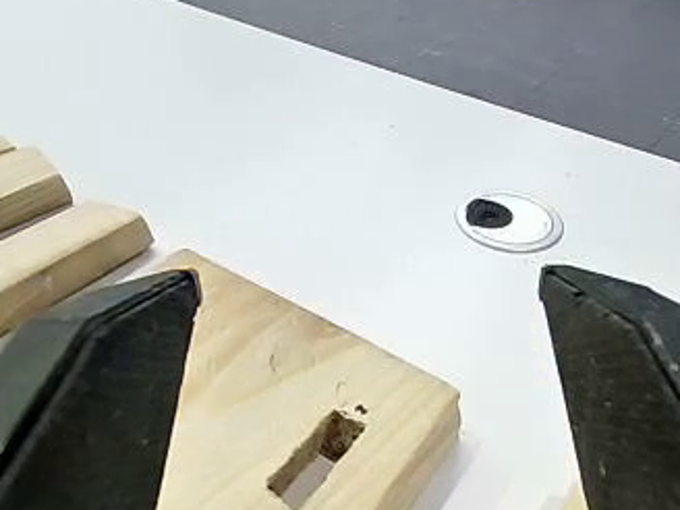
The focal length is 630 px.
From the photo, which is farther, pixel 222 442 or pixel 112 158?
pixel 112 158

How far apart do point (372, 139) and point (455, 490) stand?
253 millimetres

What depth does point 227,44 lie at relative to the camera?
0.541 metres

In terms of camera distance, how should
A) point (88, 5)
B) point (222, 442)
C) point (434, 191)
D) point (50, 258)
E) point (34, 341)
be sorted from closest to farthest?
point (34, 341)
point (222, 442)
point (50, 258)
point (434, 191)
point (88, 5)

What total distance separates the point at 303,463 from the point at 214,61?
1.292ft

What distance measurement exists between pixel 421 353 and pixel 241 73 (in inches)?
12.42

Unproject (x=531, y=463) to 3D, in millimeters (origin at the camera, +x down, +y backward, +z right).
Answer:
(74, -224, 68)

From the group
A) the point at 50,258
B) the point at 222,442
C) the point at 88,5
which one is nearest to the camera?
the point at 222,442

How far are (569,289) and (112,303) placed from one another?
0.184ft

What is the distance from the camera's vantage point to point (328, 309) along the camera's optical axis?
0.936ft

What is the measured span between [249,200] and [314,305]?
9.5 cm

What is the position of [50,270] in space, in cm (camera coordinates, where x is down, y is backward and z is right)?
(0.7, -27.5, -12.5)

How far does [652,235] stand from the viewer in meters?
0.333

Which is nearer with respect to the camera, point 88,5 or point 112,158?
point 112,158

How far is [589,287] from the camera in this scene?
7.8 centimetres

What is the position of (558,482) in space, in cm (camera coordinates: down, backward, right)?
(7.9, -21.8, 7.6)

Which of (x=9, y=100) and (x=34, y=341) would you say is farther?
(x=9, y=100)

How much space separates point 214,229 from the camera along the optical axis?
333mm

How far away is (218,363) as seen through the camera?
0.224m

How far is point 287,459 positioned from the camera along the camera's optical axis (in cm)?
19.4

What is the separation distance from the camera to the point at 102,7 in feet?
1.982

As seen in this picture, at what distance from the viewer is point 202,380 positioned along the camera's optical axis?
218mm

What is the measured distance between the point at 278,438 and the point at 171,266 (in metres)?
0.114
